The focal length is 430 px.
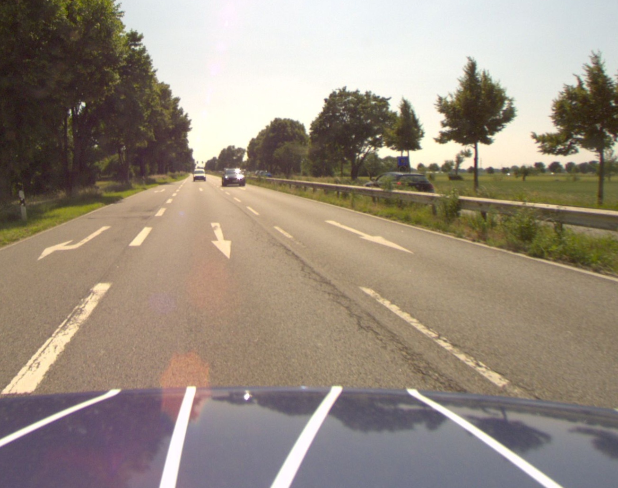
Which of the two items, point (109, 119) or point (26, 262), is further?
point (109, 119)

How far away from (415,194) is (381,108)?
4062cm

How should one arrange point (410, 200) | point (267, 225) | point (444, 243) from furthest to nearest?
point (410, 200), point (267, 225), point (444, 243)

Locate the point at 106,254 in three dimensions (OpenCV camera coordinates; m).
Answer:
(-4.11, 0.29, 8.20)

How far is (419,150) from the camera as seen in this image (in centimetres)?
4691

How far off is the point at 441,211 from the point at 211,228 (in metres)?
5.80

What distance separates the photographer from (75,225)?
1250cm

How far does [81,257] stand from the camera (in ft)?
26.1

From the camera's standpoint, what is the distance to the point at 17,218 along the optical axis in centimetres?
1281

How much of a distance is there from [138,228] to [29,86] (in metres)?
8.76

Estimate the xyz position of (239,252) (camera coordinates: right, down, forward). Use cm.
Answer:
(-144, 19, 868)

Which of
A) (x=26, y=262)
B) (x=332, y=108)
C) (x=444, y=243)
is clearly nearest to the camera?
(x=26, y=262)

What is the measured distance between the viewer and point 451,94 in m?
37.5

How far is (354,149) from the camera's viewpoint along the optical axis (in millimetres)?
56650

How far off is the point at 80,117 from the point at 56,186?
16.1 meters

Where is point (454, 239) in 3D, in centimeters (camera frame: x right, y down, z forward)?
(293, -17, 1064)

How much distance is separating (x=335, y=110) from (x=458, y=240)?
45.5m

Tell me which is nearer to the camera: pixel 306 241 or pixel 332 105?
pixel 306 241

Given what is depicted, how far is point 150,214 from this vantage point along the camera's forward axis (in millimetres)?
15394

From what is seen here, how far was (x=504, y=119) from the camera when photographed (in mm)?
36231

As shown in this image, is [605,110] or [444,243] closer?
[444,243]

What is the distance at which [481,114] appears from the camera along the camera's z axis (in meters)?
35.2

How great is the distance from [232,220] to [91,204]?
33.3ft
